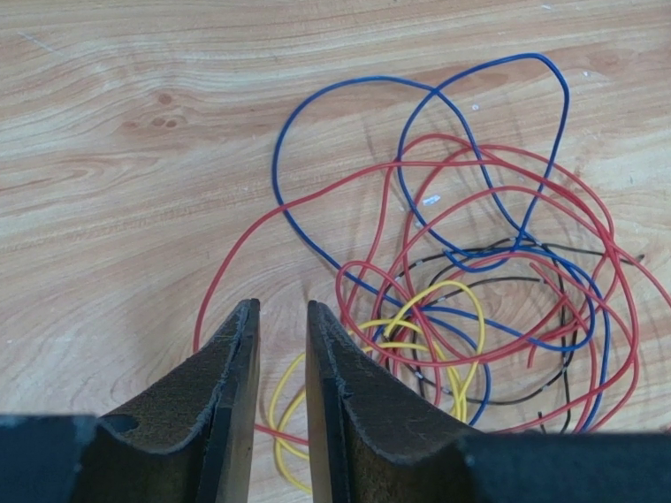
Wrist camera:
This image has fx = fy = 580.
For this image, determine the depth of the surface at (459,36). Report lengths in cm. around 28.7 centimetres
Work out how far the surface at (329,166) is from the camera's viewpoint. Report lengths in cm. around 25.5 centimetres
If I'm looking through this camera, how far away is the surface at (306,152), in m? around 0.252 metres
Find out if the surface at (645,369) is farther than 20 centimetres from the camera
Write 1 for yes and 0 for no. 1
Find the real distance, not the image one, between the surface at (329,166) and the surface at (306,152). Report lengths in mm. around 12 millimetres
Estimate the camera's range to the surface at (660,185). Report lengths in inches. around 12.1 inches
